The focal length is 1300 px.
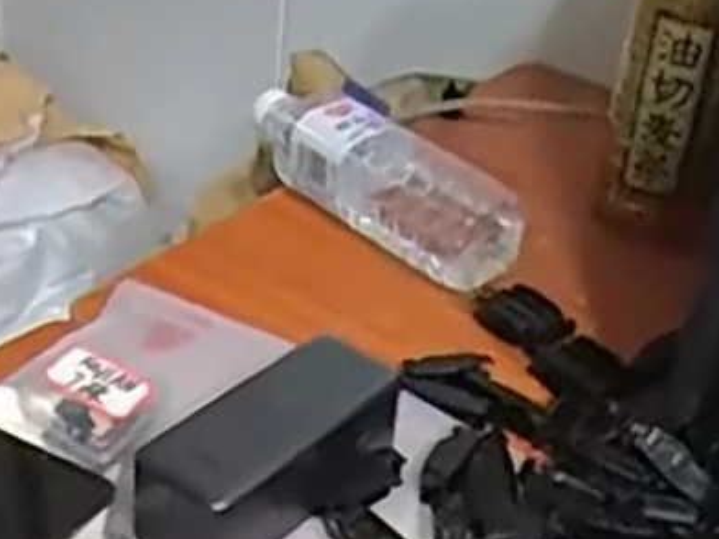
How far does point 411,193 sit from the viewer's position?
758mm

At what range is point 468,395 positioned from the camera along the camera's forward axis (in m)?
0.66

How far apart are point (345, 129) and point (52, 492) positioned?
301mm

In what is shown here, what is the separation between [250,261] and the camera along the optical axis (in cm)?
76.4

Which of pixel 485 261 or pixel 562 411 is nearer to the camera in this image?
pixel 562 411

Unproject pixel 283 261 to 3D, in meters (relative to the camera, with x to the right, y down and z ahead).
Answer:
(-0.045, -0.005, 0.763)

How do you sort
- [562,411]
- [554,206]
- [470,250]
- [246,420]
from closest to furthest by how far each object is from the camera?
[246,420] → [562,411] → [470,250] → [554,206]

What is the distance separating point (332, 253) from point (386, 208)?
0.04 metres

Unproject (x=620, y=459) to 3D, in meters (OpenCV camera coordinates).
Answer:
(0.122, 0.088, 0.599)

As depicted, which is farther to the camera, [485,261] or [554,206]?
[554,206]

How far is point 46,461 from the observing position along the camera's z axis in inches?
22.76

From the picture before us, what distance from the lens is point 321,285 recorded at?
761 mm

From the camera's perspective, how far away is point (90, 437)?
23.43 inches

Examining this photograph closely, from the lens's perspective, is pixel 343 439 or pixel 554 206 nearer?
pixel 343 439

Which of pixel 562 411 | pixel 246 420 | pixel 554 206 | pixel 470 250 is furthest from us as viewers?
pixel 554 206

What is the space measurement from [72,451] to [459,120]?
1.389ft

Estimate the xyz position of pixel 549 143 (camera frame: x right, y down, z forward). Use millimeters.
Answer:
(135, -89, 922)

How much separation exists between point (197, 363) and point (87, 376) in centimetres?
9.8

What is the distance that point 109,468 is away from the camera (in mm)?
595

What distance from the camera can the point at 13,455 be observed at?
0.58 meters

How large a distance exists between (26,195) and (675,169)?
65.1 centimetres

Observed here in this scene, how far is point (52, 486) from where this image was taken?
0.57m

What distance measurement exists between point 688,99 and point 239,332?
0.960ft
